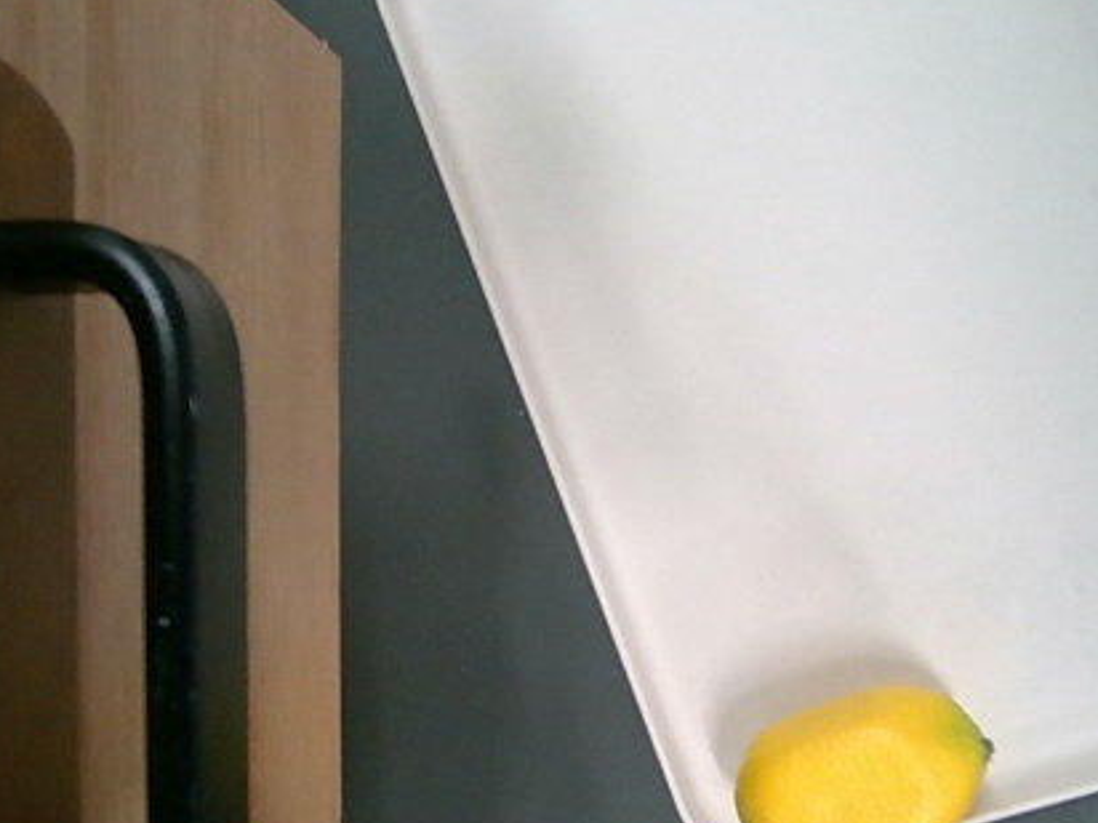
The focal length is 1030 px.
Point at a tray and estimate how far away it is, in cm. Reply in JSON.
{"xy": [955, 323], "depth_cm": 34.7}
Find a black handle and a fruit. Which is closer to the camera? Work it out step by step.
Black handle: at (185, 336), depth ≈ 11.8 cm
Fruit: at (872, 773), depth ≈ 32.0 cm
Depths: 11.8 < 32.0
Closer: black handle
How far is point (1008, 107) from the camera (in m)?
0.339
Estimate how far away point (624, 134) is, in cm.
37.0
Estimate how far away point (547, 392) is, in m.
0.383
